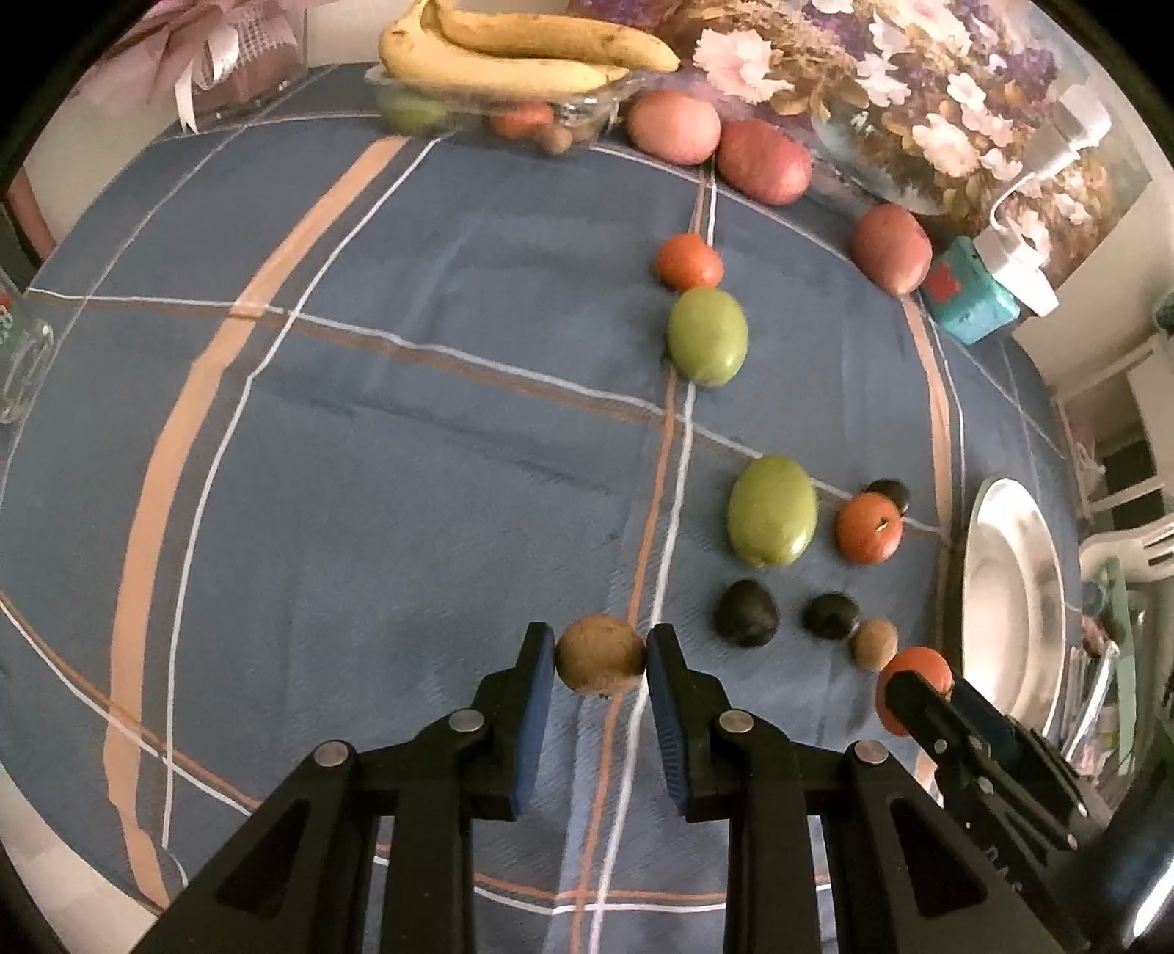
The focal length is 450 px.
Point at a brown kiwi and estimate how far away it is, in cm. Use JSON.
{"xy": [600, 655], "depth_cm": 11.2}
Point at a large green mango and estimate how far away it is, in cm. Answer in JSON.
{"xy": [773, 511], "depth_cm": 17.1}
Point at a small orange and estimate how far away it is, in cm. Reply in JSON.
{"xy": [688, 263], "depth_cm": 20.6}
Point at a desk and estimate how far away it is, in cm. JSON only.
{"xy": [367, 456], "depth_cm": 16.4}
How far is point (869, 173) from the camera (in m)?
0.270
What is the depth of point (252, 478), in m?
0.149
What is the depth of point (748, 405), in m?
0.217
